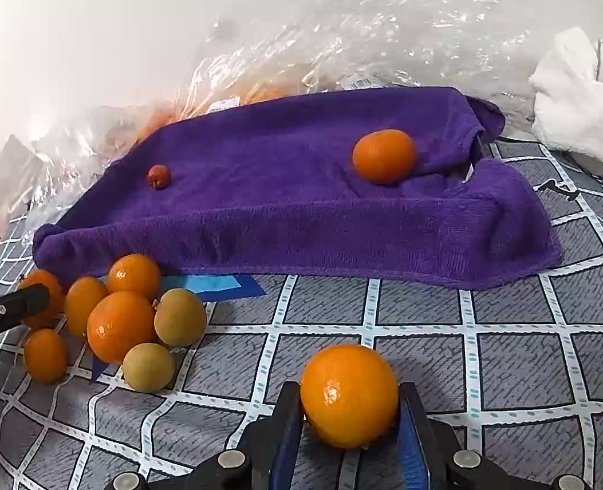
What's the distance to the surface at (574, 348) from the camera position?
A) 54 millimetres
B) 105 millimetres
B) 105 millimetres
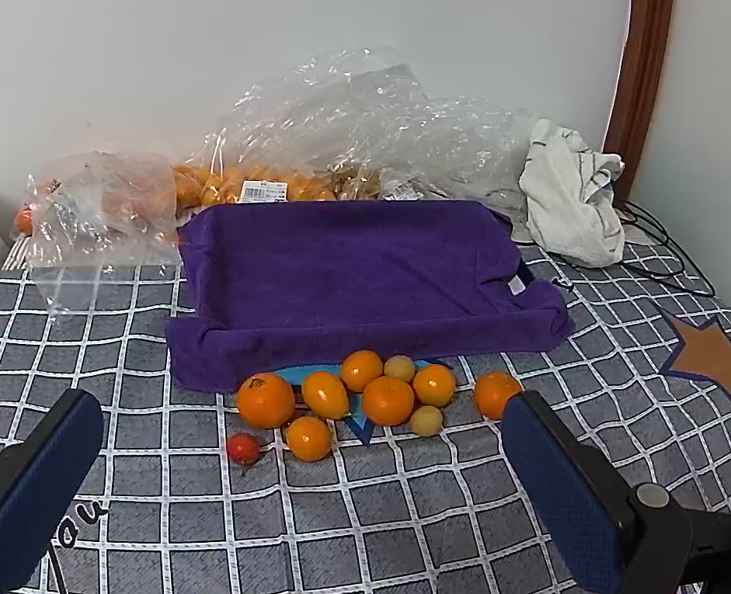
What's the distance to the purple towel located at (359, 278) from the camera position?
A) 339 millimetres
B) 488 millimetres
B) 488 millimetres
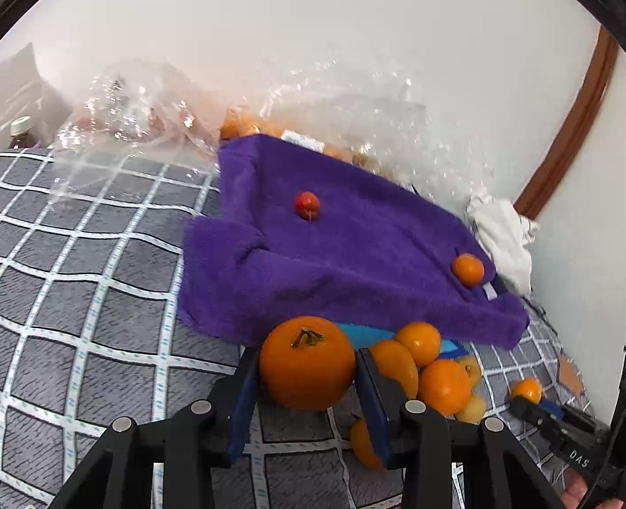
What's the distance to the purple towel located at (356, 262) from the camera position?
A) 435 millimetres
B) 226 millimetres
B) 226 millimetres
